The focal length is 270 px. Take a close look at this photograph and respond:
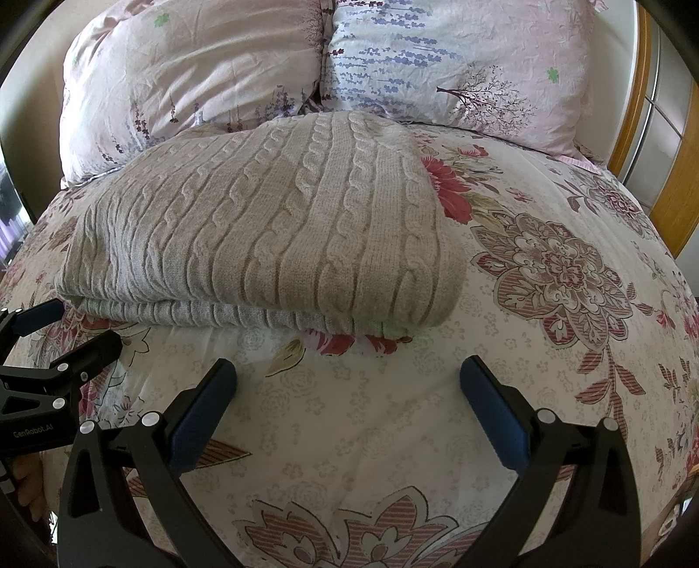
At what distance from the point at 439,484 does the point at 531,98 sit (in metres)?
0.37

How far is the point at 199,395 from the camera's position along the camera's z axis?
71mm

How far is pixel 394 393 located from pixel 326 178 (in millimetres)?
93

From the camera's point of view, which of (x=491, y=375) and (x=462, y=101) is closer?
(x=491, y=375)

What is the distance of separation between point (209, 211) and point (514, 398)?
13.0 centimetres

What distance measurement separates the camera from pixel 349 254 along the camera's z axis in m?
0.08

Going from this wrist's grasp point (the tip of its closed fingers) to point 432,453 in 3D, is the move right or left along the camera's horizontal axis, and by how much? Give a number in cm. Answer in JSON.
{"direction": "right", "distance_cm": 2.9}

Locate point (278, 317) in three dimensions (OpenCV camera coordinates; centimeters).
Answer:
(-2.6, 1.3, 10.0)

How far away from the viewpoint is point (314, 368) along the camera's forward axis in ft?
0.32

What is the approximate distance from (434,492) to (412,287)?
0.07m

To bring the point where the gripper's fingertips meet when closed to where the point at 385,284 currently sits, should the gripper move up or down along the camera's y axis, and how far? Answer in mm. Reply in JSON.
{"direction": "up", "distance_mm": 37}

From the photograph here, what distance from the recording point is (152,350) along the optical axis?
0.331ft

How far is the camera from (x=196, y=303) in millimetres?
103

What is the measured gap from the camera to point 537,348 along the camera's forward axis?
0.10 metres

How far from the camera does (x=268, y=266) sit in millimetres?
82

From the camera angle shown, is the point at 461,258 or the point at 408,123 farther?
the point at 408,123

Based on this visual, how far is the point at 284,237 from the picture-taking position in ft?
0.29

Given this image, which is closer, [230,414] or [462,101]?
[230,414]

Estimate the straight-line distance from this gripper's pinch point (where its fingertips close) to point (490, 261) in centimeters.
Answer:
9.5

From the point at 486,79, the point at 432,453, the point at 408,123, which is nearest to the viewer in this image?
the point at 432,453

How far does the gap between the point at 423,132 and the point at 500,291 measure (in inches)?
9.04

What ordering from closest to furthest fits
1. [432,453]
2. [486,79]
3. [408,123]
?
1. [432,453]
2. [486,79]
3. [408,123]

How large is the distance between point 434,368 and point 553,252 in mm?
129

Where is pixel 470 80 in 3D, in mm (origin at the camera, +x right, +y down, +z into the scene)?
(141, -231, 210)

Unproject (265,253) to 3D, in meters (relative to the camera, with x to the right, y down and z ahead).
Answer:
(-0.026, -0.010, 0.084)

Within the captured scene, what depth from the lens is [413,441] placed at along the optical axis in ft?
0.26

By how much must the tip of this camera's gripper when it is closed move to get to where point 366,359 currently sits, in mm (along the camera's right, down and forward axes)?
(7, -8, -29)
